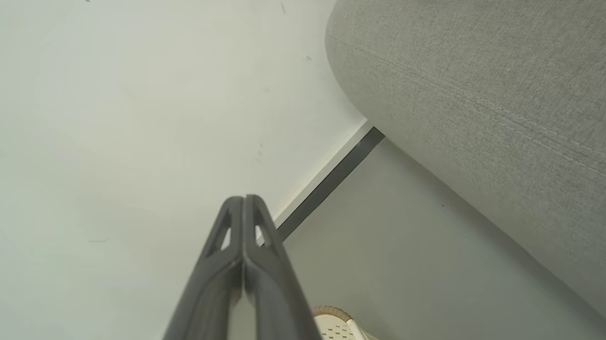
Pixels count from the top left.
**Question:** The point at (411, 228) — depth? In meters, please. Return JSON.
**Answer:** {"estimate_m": 0.607}

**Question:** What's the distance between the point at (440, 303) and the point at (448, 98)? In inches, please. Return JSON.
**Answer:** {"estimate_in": 14.1}

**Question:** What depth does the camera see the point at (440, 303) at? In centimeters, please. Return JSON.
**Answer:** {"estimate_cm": 51.3}

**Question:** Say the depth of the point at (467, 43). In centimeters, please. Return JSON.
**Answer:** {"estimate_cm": 25.9}

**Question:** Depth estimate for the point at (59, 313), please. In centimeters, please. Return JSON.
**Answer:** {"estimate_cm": 69.5}

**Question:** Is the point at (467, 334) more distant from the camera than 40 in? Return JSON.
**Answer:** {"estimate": false}

